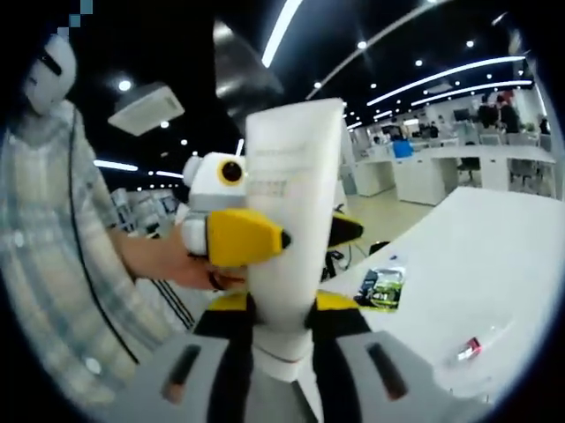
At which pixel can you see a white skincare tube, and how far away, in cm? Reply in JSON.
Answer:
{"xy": [291, 176], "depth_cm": 7.8}

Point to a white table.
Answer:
[494,264]

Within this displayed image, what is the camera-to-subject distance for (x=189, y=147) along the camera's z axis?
4.406m

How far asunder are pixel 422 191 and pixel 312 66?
9.280 ft

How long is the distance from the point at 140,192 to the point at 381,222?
615.1 centimetres

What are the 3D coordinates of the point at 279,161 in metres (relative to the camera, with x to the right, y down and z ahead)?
(-0.002, -0.021, 0.080)

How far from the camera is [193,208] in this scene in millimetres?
161

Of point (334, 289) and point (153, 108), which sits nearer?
point (334, 289)

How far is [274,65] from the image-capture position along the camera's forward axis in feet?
7.724

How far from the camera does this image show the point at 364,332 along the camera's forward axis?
2.45 inches

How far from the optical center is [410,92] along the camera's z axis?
3.856 meters

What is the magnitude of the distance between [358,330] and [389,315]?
1.126ft

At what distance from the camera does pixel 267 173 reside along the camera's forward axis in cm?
8.2

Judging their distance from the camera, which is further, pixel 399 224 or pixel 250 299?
pixel 399 224

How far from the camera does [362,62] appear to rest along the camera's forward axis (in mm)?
2519

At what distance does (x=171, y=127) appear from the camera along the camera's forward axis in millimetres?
3033

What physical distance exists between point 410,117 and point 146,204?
29.136 ft

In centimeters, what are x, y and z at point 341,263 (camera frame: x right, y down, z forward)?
(58.9, 54.4, 175.0)

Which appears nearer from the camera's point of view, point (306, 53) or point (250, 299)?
point (250, 299)
